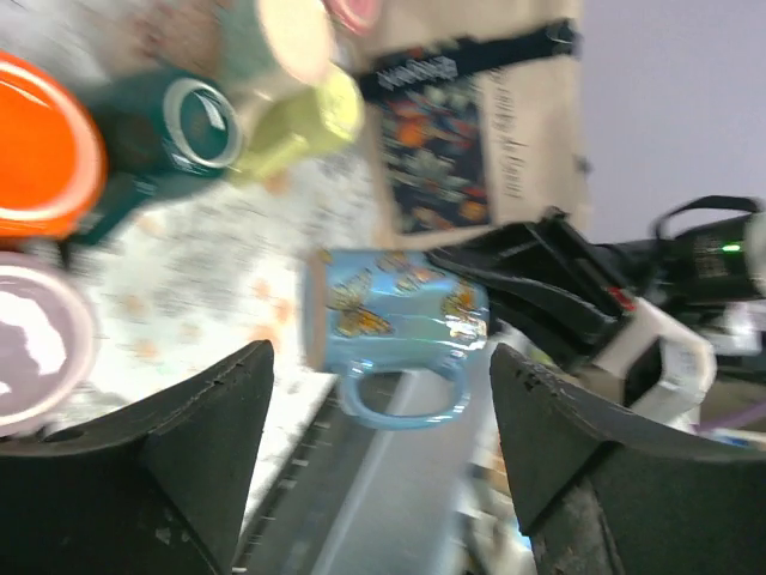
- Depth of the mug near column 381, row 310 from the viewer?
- 29.4cm
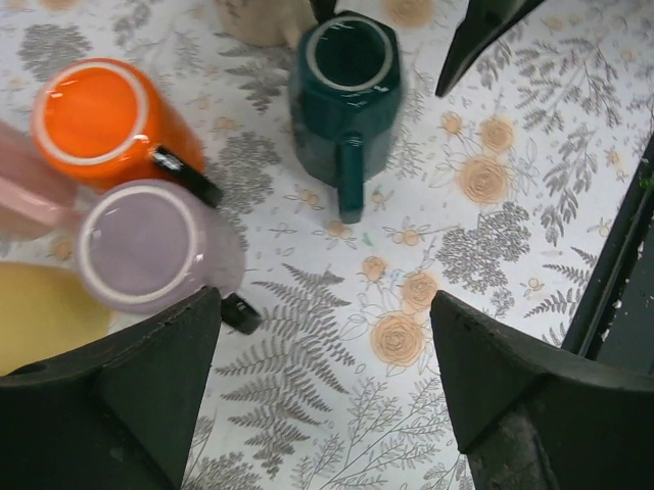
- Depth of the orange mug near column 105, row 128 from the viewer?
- 24.8cm
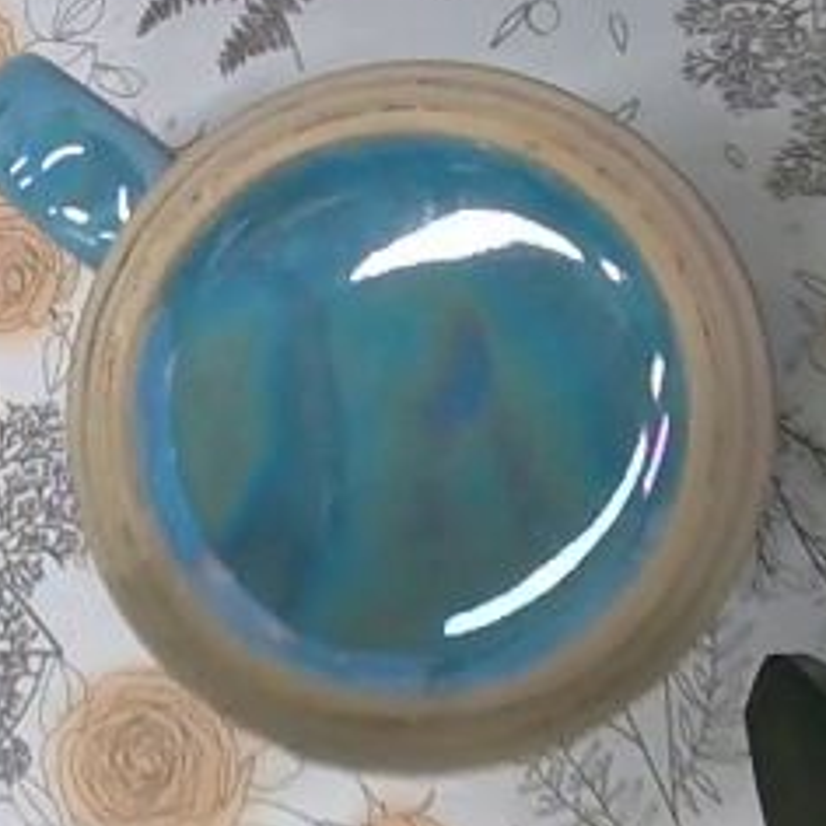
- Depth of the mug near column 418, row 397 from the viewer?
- 15.9cm
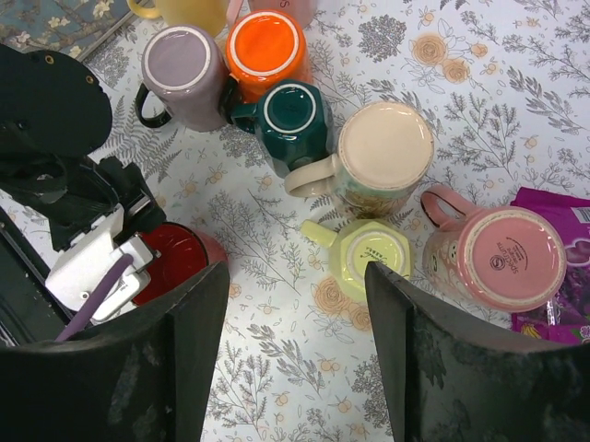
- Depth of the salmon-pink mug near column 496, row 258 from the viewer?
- 28.9cm
